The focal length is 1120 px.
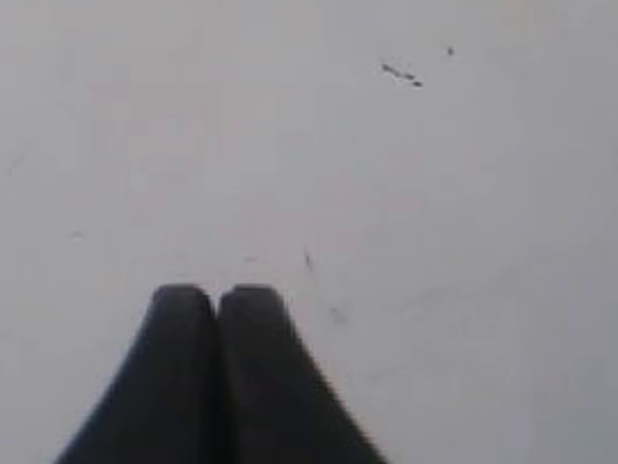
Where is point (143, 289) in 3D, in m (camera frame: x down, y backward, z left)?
(0.014, -0.276, 0.040)

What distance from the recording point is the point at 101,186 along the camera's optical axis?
29.7cm

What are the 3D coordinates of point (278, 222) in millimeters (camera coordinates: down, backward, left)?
(-2, -286, 8)

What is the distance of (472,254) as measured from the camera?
278mm

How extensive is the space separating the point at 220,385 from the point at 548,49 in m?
0.244

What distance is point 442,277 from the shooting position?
27.4 centimetres

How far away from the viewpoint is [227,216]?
288 mm

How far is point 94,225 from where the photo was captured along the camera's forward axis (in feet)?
0.948

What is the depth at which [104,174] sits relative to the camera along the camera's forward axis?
0.299 metres

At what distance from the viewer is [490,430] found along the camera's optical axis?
249 millimetres

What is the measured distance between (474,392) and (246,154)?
0.088m

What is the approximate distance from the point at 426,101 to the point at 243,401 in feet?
0.735

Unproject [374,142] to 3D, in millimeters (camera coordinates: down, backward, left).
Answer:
(-24, -302, -17)

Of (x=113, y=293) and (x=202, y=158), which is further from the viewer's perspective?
(x=202, y=158)

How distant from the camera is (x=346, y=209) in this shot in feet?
0.944

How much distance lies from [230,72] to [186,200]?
0.160ft

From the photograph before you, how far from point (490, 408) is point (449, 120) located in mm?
84

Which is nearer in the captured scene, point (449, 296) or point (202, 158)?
point (449, 296)

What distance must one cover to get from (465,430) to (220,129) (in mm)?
106

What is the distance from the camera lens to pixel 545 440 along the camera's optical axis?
0.248m
